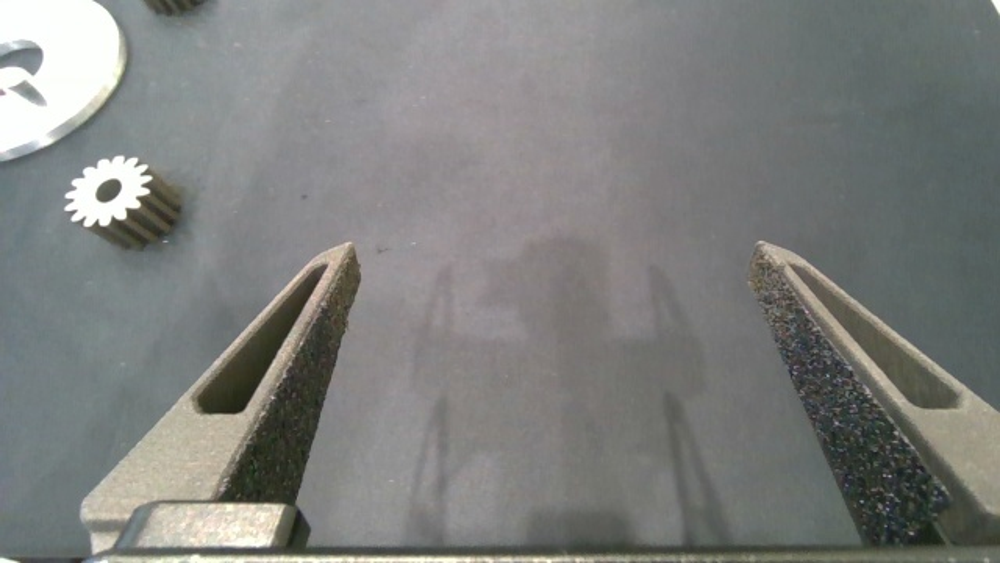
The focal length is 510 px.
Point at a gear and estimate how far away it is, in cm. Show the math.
Pixel: (127, 204)
Edge pixels: (104, 236), (144, 164)
Size in the image = √((144 - 104)² + (236 - 164)²) = 82 px
True size ≈ 4.2 cm
Distance from the camera = focal length · true size / size in the image = 510 · 4.2 / 82 = 26.1 cm
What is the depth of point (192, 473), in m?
0.067
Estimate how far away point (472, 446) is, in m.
0.221
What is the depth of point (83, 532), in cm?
21.6
